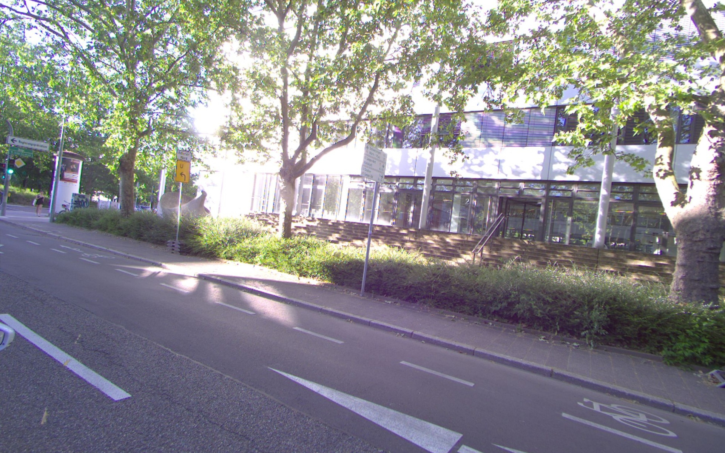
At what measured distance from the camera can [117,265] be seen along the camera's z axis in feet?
32.5

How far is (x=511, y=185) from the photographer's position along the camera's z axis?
24681 millimetres

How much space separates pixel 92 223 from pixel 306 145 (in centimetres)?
1250

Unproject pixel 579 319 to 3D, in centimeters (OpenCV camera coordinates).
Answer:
(404, 150, 698)

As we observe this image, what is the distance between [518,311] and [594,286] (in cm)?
152

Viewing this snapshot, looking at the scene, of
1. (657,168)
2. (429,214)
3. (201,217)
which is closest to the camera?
(657,168)

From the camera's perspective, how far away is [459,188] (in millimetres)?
22526

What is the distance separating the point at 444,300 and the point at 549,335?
2.21 meters

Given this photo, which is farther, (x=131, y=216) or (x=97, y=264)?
(x=131, y=216)

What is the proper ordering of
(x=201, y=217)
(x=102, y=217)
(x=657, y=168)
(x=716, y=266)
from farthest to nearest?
(x=102, y=217), (x=201, y=217), (x=657, y=168), (x=716, y=266)

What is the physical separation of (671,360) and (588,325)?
1.25 metres

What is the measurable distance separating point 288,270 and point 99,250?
7022mm

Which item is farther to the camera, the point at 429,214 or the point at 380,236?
the point at 429,214

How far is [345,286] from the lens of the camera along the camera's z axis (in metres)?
9.89

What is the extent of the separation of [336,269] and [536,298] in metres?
5.07

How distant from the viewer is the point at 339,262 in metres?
10.3

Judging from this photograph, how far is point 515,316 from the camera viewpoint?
783 cm

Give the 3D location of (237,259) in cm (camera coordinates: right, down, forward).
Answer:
(-406, 70, 1195)

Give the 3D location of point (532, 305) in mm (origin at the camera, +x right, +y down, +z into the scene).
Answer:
(3348, 1304, 7383)

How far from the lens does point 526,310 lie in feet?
24.1

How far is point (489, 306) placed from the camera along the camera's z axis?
792 centimetres

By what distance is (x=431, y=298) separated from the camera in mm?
8752

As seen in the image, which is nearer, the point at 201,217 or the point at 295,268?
the point at 295,268
